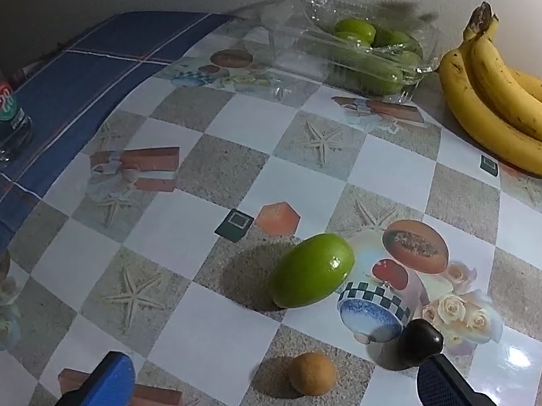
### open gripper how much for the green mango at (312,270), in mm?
Approx. 36 mm.

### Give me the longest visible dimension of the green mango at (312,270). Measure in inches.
Approx. 2.3 in.

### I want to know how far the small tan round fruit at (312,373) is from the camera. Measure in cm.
Approx. 18.0 cm.

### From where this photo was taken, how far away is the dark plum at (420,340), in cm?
Approx. 18.8 cm.

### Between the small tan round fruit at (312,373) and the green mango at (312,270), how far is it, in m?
Approx. 0.059 m.

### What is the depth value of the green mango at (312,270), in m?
Approx. 0.198 m.

